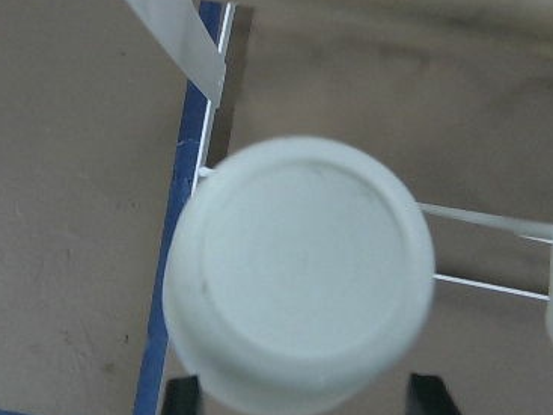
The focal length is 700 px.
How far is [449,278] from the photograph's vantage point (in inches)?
12.09

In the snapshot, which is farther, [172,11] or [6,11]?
[6,11]

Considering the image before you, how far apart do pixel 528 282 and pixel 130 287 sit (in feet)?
0.569

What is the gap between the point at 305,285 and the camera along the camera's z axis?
0.165 m

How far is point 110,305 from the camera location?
315 millimetres

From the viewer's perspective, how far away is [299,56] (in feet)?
1.020

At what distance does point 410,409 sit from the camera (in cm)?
15.5

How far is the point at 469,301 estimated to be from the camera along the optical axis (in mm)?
308

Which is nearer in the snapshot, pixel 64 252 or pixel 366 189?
pixel 366 189

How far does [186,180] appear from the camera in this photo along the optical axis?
31.3 centimetres

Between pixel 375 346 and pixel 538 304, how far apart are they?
16.6cm

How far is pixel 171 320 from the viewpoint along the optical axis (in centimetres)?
18.2

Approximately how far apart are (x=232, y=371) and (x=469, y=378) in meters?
0.168

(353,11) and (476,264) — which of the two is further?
(476,264)

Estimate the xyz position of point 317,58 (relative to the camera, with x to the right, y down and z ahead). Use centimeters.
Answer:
(1.8, -6.7, 31.1)

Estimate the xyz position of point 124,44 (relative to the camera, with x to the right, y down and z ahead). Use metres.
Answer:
(-0.070, -0.075, 0.315)

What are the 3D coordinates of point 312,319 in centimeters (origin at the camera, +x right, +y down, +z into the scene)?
(0.8, 2.6, 16.5)

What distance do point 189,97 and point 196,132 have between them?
0.016 meters

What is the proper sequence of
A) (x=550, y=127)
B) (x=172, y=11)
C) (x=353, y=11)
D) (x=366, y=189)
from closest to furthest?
(x=353, y=11)
(x=366, y=189)
(x=172, y=11)
(x=550, y=127)

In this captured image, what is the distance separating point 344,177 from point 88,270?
0.183m

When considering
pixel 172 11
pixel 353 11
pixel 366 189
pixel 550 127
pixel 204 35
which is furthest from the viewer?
pixel 550 127

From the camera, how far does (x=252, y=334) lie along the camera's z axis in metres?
0.165
